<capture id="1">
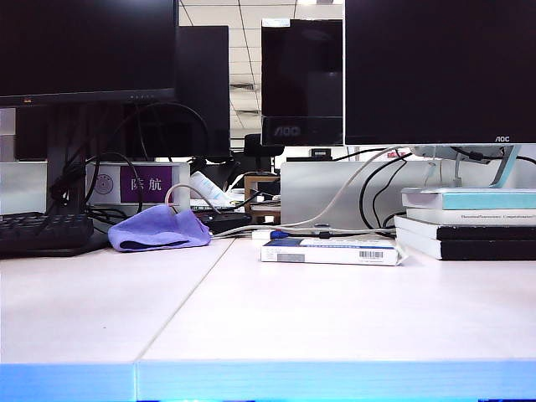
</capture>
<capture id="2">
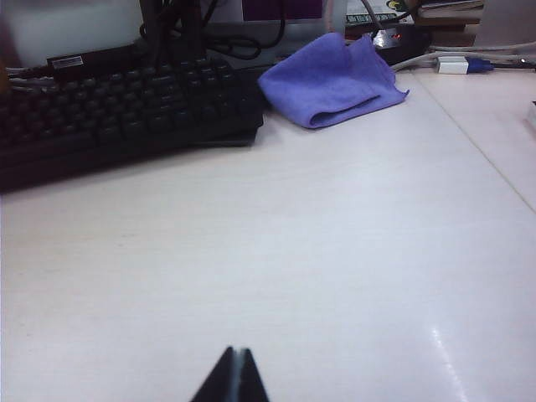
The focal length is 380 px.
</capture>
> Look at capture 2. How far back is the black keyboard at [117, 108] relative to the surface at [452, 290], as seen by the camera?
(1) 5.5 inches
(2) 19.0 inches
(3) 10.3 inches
1
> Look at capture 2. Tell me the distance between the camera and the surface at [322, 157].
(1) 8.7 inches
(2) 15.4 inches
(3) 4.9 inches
2
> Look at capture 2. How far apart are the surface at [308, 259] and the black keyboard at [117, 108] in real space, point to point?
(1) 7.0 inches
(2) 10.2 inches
2
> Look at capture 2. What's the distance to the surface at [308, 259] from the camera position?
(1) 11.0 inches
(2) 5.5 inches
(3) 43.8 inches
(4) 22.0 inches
1
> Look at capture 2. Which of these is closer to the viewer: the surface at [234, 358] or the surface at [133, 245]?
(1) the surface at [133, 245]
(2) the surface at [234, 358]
2
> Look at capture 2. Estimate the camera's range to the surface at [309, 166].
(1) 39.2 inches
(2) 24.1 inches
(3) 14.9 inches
3
